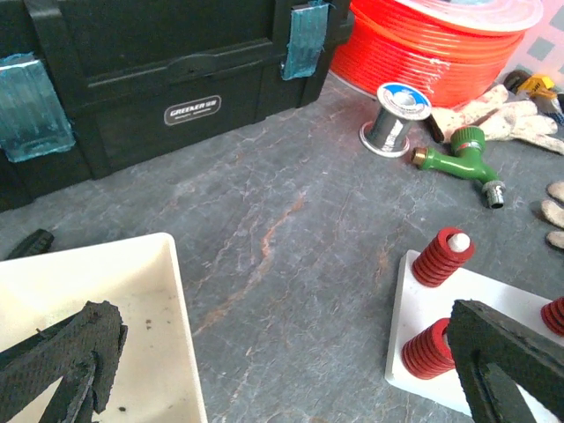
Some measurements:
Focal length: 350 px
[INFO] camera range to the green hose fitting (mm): 430
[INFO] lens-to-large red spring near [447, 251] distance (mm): 274
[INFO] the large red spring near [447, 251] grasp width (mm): 29
